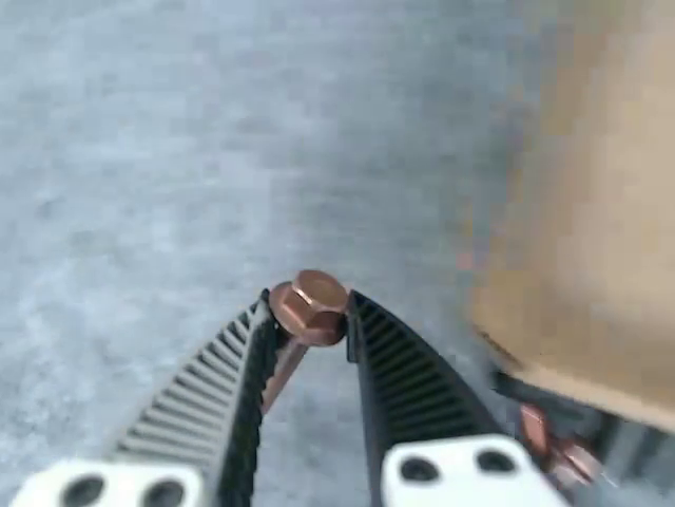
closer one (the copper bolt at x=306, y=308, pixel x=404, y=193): copper bolt at x=306, y=308
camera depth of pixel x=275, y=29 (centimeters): 16
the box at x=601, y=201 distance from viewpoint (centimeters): 17
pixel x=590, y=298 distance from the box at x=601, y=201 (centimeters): 4
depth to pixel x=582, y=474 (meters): 0.17
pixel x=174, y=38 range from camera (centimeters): 16
